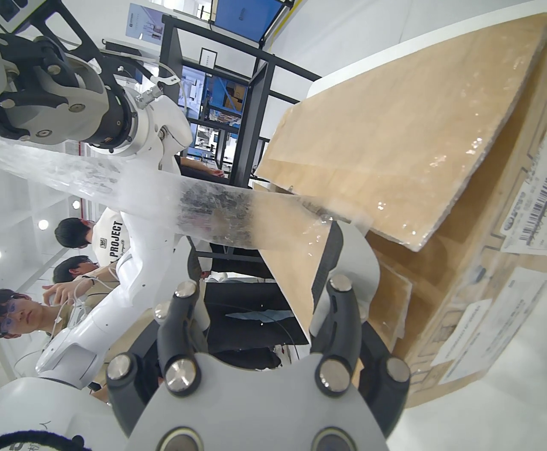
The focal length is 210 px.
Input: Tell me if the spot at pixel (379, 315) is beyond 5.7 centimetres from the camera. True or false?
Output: True.
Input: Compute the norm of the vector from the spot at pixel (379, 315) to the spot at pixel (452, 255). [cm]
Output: 4.9
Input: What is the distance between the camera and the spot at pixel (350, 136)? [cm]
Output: 16.1
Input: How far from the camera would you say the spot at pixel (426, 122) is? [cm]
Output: 10.4
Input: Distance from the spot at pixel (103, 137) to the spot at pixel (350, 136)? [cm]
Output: 22.2
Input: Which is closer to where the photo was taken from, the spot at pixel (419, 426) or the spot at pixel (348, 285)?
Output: spot at pixel (348, 285)
